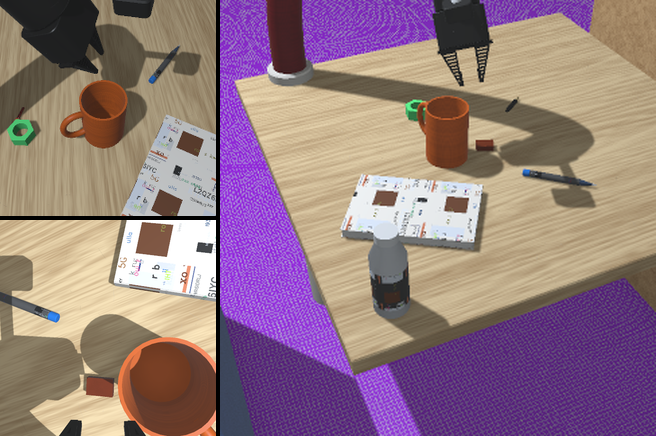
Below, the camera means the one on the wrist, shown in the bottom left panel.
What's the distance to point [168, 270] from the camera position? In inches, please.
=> 9.4 inches
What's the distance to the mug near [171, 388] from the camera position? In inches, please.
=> 9.4 inches
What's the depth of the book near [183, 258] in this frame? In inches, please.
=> 9.3 inches
